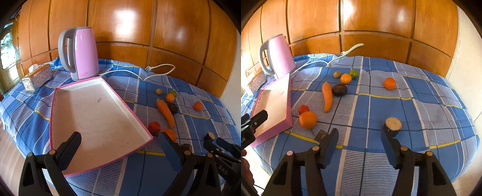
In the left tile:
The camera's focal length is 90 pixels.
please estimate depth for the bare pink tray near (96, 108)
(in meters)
around 0.252 m
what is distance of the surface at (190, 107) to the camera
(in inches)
around 11.8 in
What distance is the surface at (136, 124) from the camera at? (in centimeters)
around 19.9 cm
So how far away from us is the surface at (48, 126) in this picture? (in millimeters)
around 185 mm
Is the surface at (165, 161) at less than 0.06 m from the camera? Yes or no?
no
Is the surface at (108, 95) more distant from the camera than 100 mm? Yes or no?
yes
